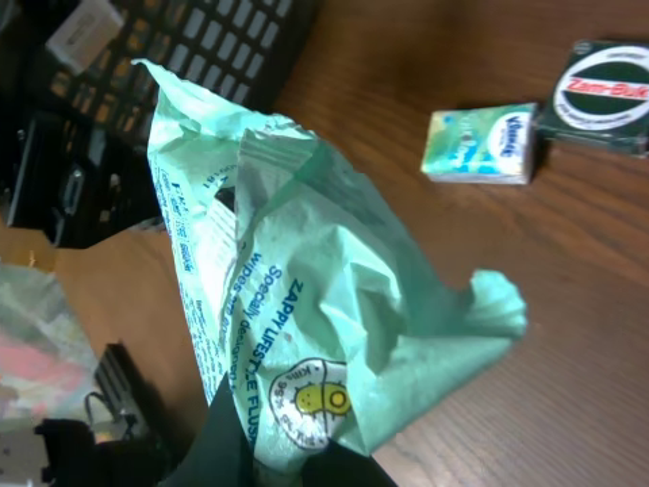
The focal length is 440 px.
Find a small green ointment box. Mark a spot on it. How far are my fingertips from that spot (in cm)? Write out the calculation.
Where the fingertips would meet: at (261, 402), depth ≈ 9.5 cm
Small green ointment box: at (625, 83), depth ≈ 26.7 cm
Ahead = object depth - fingertip depth = 26.7 - 9.5 = 17.2 cm
Right of the fingertips ≈ 22.3 cm
Down from the fingertips ≈ -13.2 cm
Straight-line distance = sqrt(ahead^2 + right^2 + down^2) = sqrt(17.2^2 + 22.3^2 + (-13.2)^2) = 31.1 cm
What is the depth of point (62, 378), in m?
1.082
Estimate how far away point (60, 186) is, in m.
0.234
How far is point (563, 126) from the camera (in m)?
0.285
